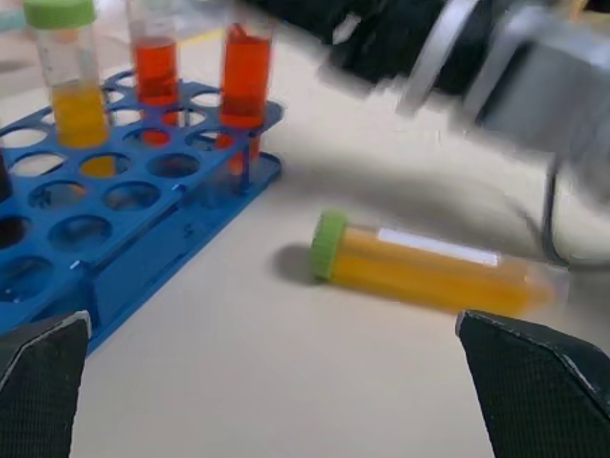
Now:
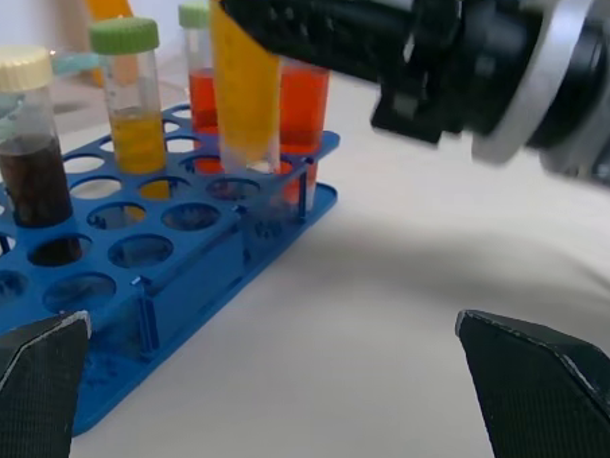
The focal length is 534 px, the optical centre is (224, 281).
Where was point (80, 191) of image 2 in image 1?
[21, 168]
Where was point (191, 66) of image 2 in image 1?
[133, 34]
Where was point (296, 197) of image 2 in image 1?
[240, 169]
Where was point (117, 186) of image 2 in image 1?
[59, 161]
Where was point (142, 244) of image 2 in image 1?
[82, 223]
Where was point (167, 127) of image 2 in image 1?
[111, 96]
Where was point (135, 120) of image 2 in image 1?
[75, 93]
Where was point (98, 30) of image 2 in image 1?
[33, 2]
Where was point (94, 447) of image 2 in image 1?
hidden
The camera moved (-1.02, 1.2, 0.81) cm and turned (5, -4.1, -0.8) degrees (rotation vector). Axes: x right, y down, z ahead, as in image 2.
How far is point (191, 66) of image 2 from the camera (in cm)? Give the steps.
Same point in image 1: (133, 34)
Lens distortion: small
With the camera's turn undone = (133, 34) rotated by (-5, 4.1, 0.8) degrees = (177, 90)
Shift in y = 90 - 66 = 24 px
Pixels from centre = 90 - 281 = -191 px
Depth = (focal length * move down - pixels from centre * move ahead) / shift = (534 * 1.2 - (-191) * 0.81) / 24 = (640.8 - (-154.71)) / 24 = 795.51 / 24 = 33.1 cm
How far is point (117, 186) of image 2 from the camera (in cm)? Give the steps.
Same point in image 1: (59, 161)
Lens distortion: small
With the camera's turn undone = (59, 161) rotated by (-5, 4.1, 0.8) degrees = (104, 209)
Shift in y = 209 - 186 = 23 px
Pixels from centre = 209 - 281 = -72 px
Depth = (focal length * move down - pixels from centre * move ahead) / shift = (534 * 1.2 - (-72) * 0.81) / 23 = (640.8 - (-58.32)) / 23 = 699.12 / 23 = 30.4 cm
